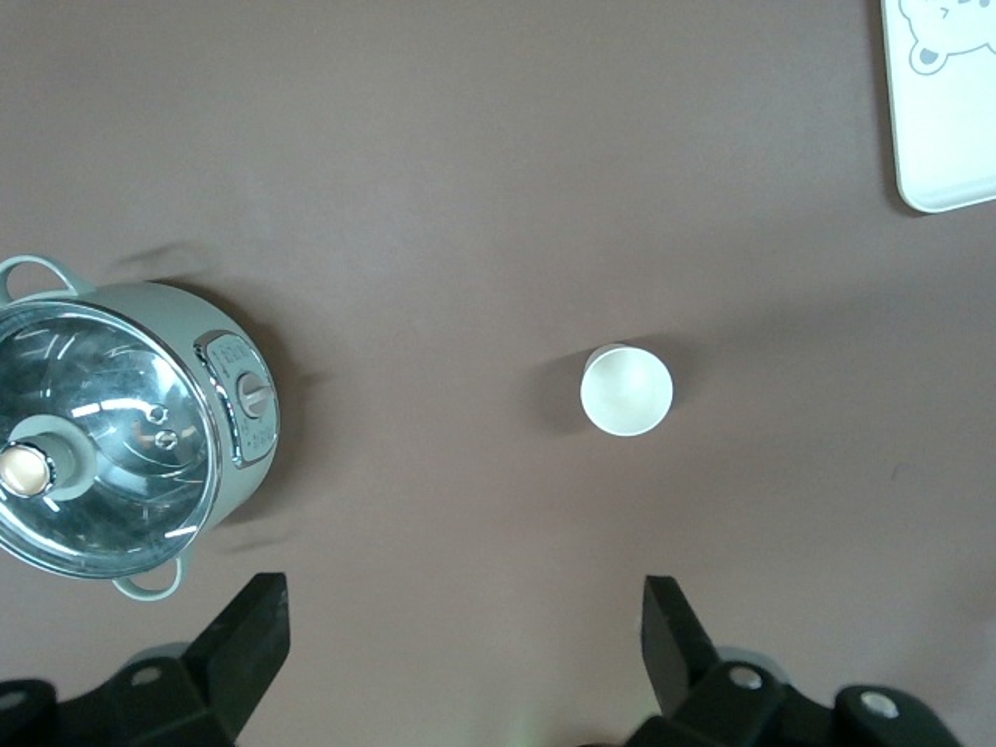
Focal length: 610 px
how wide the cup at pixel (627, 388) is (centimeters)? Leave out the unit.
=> 7.5
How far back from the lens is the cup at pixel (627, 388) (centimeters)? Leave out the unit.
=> 50.7
